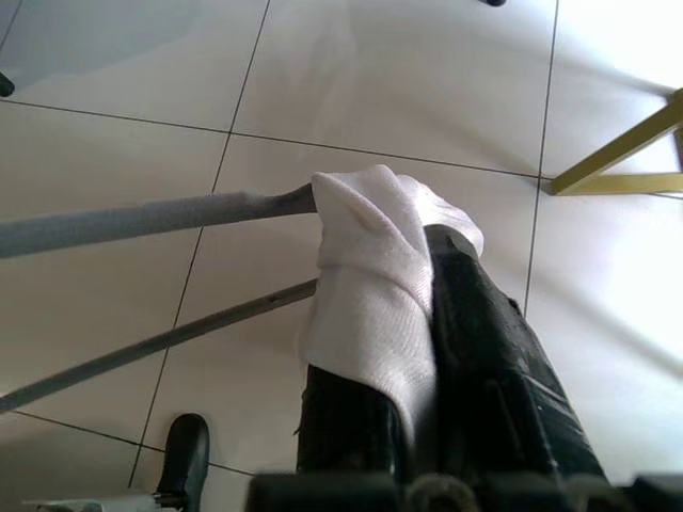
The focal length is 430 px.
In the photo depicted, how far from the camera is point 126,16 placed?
2.960 ft

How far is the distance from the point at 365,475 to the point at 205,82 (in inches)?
36.23

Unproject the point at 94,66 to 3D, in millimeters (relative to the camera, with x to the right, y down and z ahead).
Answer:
(-509, -382, 884)

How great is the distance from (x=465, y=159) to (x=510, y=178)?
8.4 centimetres

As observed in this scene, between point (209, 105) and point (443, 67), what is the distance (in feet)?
1.522

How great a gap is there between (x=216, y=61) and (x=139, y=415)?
684mm

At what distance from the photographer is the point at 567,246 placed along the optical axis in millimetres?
718

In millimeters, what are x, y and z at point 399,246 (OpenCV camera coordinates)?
(10, -1, 71)

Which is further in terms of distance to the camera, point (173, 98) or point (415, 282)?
point (173, 98)

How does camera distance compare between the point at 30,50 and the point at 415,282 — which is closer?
the point at 415,282

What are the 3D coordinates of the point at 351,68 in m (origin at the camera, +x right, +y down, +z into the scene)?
(0.024, -0.361, 0.847)

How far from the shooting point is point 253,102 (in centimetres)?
84.2

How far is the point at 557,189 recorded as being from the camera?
70.6 cm

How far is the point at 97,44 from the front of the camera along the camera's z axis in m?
0.894

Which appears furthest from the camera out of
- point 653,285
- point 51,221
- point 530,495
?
point 653,285

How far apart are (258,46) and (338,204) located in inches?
35.47

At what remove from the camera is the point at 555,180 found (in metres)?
0.713

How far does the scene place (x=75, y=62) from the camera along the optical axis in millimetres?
890

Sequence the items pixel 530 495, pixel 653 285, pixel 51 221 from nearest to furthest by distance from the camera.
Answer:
pixel 530 495, pixel 51 221, pixel 653 285

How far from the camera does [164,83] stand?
0.863 metres

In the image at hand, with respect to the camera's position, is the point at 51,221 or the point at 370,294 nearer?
the point at 370,294

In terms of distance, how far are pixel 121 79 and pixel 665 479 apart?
1024mm

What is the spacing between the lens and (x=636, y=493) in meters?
0.063
